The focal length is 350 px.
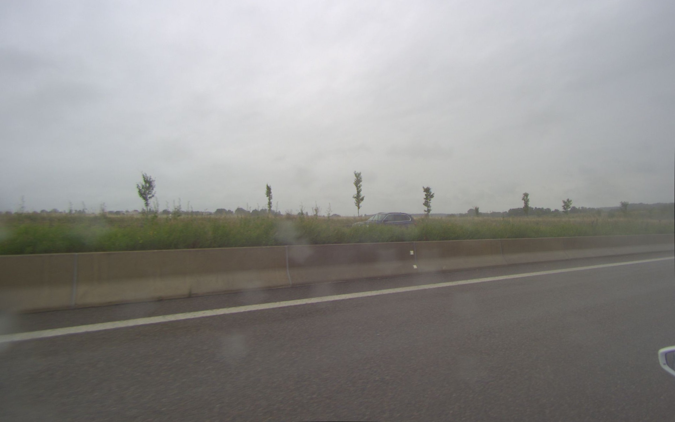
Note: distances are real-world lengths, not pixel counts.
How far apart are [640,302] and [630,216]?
45.9 feet

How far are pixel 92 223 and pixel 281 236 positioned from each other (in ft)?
11.3

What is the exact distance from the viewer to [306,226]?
7.81 metres

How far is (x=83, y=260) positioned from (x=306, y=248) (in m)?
3.86

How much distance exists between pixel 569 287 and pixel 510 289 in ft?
4.57

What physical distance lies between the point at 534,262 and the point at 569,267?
3.12 ft

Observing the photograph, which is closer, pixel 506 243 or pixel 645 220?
pixel 506 243

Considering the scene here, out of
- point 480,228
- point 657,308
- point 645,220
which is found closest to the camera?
point 657,308

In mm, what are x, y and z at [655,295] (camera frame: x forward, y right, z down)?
(6609, 6016, 1509)

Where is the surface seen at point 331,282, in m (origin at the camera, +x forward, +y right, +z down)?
(7.38, -0.18, 1.41)

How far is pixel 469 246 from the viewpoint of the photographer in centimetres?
1002

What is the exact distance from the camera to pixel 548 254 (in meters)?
11.8

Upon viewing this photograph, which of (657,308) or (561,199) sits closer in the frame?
(657,308)

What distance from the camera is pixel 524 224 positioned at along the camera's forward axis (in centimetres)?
1203

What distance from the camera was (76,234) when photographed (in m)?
5.78

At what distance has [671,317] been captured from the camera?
516cm

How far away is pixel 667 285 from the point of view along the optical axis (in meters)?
7.71

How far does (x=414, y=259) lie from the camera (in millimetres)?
8916

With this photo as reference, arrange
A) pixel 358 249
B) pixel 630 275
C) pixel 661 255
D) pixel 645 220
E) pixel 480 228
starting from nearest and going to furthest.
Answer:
pixel 358 249 < pixel 630 275 < pixel 480 228 < pixel 661 255 < pixel 645 220

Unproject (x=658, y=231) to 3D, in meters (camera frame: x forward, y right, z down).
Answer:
(16.86, 15.49, 0.85)

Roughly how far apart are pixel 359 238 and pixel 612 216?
45.8 feet

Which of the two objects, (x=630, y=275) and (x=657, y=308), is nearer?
(x=657, y=308)

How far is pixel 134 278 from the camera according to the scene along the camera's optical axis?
571cm
